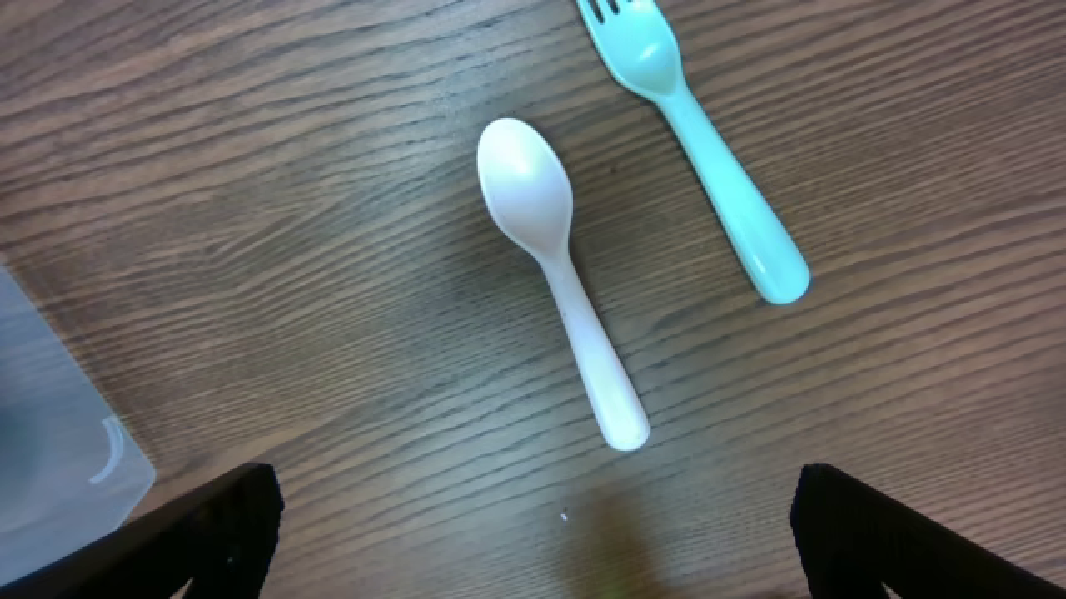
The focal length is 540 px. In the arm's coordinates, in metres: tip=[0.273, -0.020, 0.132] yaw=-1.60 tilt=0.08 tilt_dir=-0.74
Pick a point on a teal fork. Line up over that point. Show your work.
Teal fork: at (630, 32)
Going straight down, the gripper lands at: (511, 259)
Gap right in the picture ≈ 0.042 m
Gap up in the picture ≈ 0.086 m
Picture right, in the arm's axes = (cos(yaw), sin(yaw)) = (cos(-1.60), sin(-1.60)) = (-0.029, -1.000)
Picture up, in the arm's axes = (-sin(yaw), cos(yaw)) = (1.000, -0.029)
Move = gap right × picture right + gap up × picture up = 0.042 × (-0.029, -1.000) + 0.086 × (1.000, -0.029) = (0.085, -0.044) m
New position = tip + move = (0.273, -0.020) + (0.085, -0.044) = (0.358, -0.064) m
Distance to move = √(0.085² + (-0.044)²) = 0.096 m
Already lined up (within 0.02 m)? 0.096 ≥ 0.02, so no
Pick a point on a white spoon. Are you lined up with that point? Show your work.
White spoon: at (527, 192)
Going straight down, the gripper lands at: (511, 259)
Gap right in the picture ≈ 0.006 m
Gap up in the picture ≈ 0.030 m
Picture right, in the arm's axes = (cos(yaw), sin(yaw)) = (cos(-1.60), sin(-1.60)) = (-0.029, -1.000)
Picture up, in the arm's axes = (-sin(yaw), cos(yaw)) = (1.000, -0.029)
Move = gap right × picture right + gap up × picture up = 0.006 × (-0.029, -1.000) + 0.030 × (1.000, -0.029) = (0.030, -0.007) m
New position = tip + move = (0.273, -0.020) + (0.030, -0.007) = (0.303, -0.027) m
Distance to move = √(0.030² + (-0.007)²) = 0.031 m
Lined up (within 0.02 m)? 0.031 ≥ 0.02, so no
